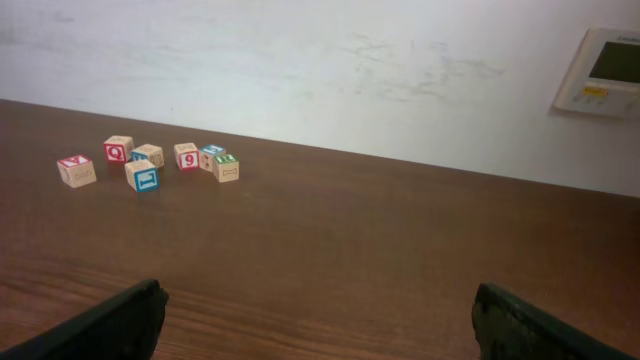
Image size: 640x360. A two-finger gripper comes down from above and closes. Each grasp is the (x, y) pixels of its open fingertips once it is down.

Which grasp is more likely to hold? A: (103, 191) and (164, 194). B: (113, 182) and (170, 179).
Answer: B

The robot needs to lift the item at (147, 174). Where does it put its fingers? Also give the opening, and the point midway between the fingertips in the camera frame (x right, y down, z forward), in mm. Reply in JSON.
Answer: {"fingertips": [[118, 184], [165, 178]], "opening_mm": 58, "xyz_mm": [-240, 3, 445]}

